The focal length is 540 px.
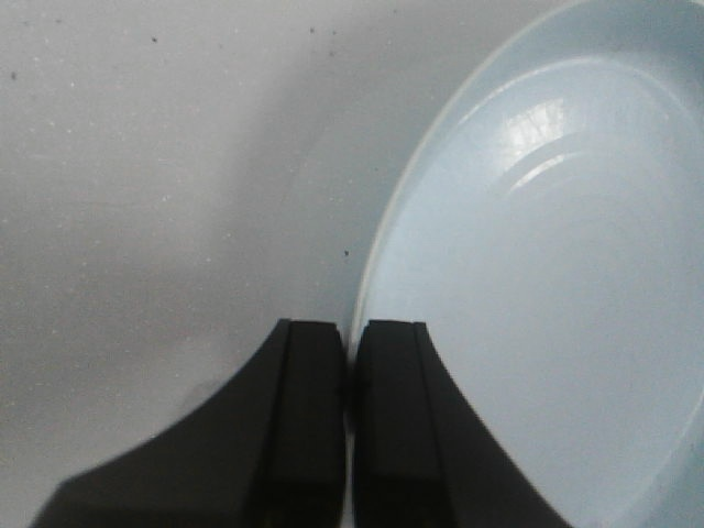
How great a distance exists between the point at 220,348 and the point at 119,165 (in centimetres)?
5.4

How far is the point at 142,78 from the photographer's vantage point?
0.132 m

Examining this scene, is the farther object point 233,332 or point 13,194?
point 233,332

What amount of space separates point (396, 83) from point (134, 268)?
88 millimetres

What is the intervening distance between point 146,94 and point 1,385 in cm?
7.7

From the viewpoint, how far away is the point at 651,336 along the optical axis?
0.190m

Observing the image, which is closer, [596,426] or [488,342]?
[488,342]

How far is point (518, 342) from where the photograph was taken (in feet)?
0.544

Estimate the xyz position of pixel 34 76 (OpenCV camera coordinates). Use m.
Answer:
(-0.073, -0.037, 0.124)

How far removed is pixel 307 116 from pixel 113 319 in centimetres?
7.3

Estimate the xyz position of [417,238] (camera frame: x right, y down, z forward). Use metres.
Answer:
(0.017, 0.000, 0.144)

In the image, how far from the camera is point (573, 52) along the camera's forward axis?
0.490 ft

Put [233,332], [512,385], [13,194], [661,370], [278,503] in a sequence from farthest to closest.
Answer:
[661,370], [512,385], [233,332], [13,194], [278,503]

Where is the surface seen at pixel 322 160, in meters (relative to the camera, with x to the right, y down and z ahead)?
(-0.008, -0.022, 0.150)

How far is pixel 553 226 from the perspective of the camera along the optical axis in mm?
162

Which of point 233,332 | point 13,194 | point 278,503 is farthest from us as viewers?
point 233,332

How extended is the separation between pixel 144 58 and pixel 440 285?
3.77 inches

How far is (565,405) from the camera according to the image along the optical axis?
0.179 meters

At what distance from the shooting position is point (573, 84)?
154mm

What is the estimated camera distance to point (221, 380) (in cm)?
14.7

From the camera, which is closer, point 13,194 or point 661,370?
point 13,194

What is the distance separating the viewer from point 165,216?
13.7 cm

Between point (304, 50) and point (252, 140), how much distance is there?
2.8 centimetres
